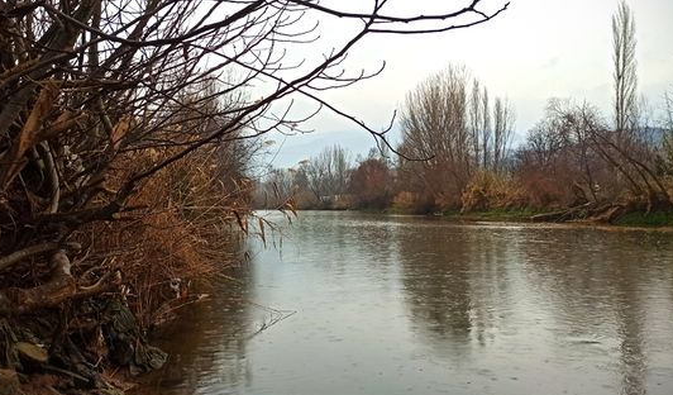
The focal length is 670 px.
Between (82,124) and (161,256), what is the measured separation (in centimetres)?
295

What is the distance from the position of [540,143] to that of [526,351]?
190 feet

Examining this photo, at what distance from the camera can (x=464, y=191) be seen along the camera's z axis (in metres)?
46.0

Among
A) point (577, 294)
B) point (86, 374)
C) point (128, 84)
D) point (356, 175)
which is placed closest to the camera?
point (128, 84)

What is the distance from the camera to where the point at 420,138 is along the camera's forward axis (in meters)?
50.7

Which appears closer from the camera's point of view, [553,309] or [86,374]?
[86,374]

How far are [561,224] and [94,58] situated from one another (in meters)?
30.9

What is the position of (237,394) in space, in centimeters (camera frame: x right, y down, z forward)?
(-92, 183, 628)

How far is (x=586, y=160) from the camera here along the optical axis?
124ft

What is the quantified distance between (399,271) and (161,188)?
310 inches

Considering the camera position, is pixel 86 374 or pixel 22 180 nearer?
pixel 22 180

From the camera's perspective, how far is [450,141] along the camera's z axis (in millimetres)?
50854

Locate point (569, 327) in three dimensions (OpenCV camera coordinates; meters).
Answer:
(3.07, 1.71, 8.96)

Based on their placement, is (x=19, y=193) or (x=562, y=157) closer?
(x=19, y=193)

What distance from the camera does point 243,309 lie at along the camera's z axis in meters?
10.6

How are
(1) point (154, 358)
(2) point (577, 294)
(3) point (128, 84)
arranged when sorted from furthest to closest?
(2) point (577, 294) > (1) point (154, 358) > (3) point (128, 84)

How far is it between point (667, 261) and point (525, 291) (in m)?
5.98

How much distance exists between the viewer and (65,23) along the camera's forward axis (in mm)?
3223

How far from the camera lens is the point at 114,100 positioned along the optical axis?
15.6 ft

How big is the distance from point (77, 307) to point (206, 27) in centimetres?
480

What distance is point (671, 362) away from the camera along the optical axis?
7178 mm

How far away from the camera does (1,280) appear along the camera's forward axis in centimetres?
454

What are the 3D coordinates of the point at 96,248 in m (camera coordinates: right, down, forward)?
(-2.48, 0.53, 6.94)
